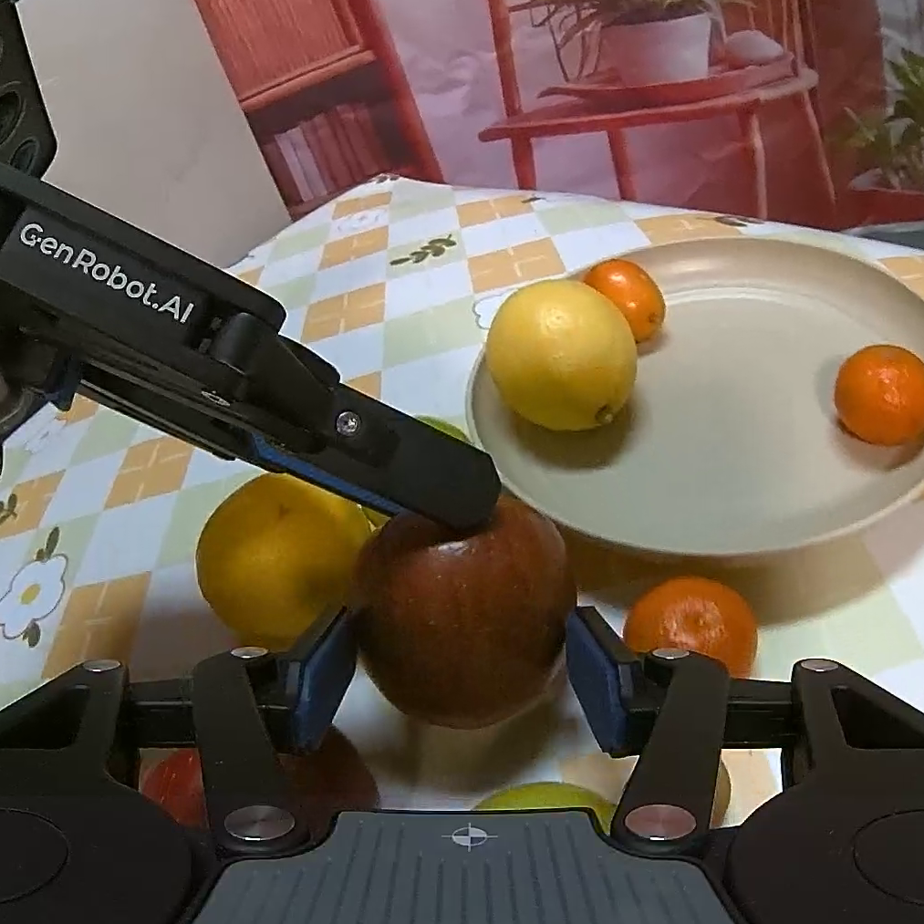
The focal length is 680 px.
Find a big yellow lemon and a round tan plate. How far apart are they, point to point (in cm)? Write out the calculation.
Big yellow lemon: pixel (562, 356), depth ≈ 23.4 cm
Round tan plate: pixel (721, 483), depth ≈ 22.4 cm
Difference across the image ≈ 7.1 cm
Depth difference = 23.4 - 22.4 = 1.0 cm
Total distance = √(difference across the image² + depth difference²) = √(7.1² + 1.0²) = 7.2 cm
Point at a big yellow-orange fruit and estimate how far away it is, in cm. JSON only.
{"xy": [279, 565], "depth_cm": 19.8}
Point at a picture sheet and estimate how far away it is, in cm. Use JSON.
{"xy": [585, 9], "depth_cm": 67.1}
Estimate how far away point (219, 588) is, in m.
0.205
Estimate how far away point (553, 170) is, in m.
0.818
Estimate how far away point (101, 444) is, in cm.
39.4
